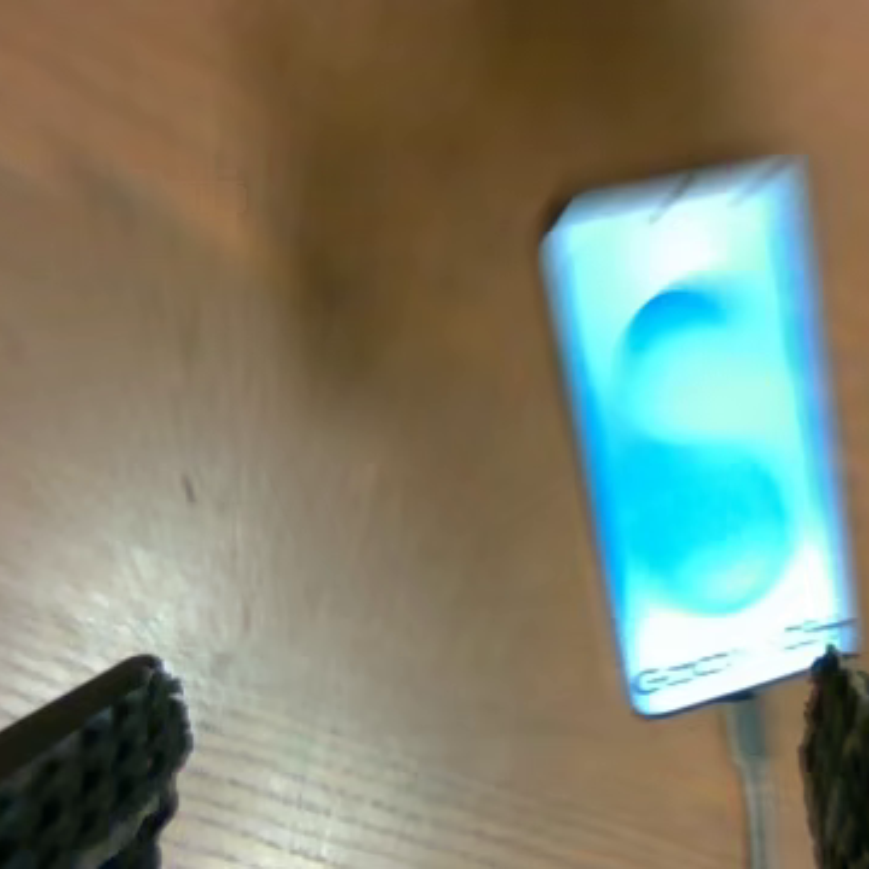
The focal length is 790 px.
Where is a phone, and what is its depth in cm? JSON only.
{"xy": [679, 273], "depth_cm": 23.3}
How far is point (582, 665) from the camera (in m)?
0.247
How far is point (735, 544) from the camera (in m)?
0.247
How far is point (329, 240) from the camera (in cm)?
21.5
